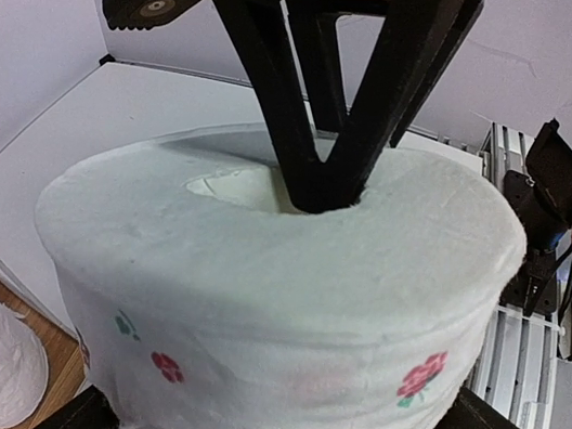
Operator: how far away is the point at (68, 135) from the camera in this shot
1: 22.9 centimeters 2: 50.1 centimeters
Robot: 2
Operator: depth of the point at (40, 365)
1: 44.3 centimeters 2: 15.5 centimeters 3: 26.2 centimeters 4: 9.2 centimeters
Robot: 3
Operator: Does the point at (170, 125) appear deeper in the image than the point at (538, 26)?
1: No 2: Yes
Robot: 2
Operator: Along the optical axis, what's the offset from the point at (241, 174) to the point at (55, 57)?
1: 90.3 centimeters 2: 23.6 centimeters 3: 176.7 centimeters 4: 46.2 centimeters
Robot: 4
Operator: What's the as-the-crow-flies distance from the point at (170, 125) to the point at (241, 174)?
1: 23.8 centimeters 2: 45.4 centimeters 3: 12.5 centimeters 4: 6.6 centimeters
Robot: 2
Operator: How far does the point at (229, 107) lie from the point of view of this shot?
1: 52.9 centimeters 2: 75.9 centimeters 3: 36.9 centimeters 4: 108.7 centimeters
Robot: 1
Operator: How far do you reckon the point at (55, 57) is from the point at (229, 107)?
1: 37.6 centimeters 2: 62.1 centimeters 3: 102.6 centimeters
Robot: 1
